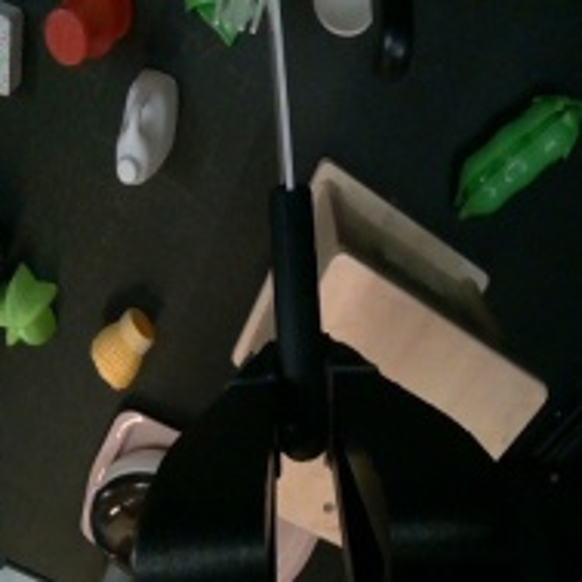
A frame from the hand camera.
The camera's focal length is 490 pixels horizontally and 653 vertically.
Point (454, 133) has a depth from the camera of 33.5 cm.
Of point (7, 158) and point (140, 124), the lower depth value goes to point (140, 124).
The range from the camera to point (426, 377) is 28.0 cm.
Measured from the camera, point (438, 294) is 32.6 cm away.
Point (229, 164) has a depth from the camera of 34.0 cm.
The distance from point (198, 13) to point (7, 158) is 15.8 cm.
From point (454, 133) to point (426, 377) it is 13.4 cm.
